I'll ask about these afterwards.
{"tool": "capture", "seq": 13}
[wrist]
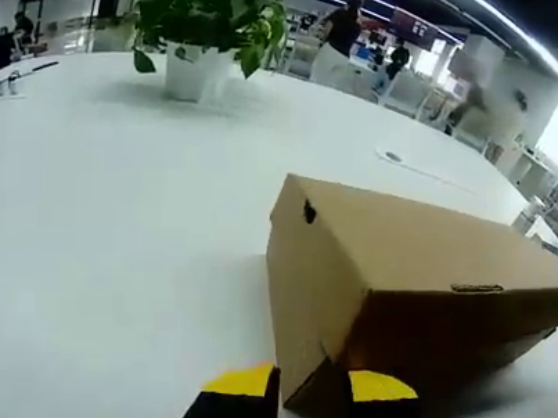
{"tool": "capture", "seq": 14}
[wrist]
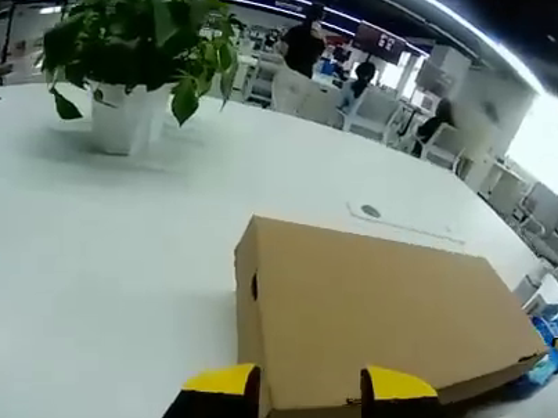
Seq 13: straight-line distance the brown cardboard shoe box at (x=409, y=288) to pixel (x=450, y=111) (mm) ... 3654
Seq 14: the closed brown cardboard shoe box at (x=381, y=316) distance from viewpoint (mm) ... 163
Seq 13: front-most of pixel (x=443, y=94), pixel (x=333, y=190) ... pixel (x=333, y=190)
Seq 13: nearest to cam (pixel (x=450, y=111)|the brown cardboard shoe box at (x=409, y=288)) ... brown cardboard shoe box at (x=409, y=288)
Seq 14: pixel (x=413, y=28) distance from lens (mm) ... 4464
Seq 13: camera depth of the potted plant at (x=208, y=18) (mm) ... 434
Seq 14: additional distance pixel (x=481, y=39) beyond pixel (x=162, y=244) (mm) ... 2998
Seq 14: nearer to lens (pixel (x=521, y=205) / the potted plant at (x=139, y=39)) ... potted plant at (x=139, y=39)
